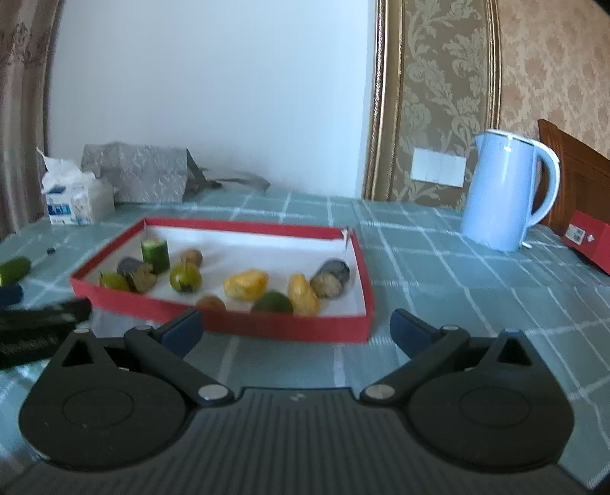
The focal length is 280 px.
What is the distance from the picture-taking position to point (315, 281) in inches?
11.72

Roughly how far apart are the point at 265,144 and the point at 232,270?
58.2 cm

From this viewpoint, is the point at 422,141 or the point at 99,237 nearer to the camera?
the point at 99,237

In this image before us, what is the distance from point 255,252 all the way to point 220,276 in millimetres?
73

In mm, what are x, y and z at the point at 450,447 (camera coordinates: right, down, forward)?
(28, 37, 35)

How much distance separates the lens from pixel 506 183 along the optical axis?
438 mm

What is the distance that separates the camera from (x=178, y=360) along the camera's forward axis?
68mm

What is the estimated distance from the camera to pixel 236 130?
81.1 cm

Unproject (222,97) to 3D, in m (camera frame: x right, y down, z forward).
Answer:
(-0.227, -0.440, 0.772)

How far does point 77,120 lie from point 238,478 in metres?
1.25

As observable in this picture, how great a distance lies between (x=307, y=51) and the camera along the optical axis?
2.326 feet

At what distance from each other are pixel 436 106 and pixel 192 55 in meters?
0.76

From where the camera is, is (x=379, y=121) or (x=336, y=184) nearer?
(x=379, y=121)

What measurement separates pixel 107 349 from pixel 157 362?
23mm

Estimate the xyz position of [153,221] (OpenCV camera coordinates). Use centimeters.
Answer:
(-22.5, -3.1, 40.6)

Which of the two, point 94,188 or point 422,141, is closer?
point 94,188

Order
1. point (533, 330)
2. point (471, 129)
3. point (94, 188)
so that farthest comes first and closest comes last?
point (471, 129) > point (94, 188) > point (533, 330)

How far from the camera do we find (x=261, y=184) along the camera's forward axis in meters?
0.69

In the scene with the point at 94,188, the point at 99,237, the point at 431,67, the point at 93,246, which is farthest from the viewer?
the point at 431,67

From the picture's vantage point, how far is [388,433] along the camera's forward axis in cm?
4.3

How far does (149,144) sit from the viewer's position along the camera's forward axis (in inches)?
32.66

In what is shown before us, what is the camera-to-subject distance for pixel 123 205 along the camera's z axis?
1.835ft

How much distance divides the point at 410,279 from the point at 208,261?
26.9 cm
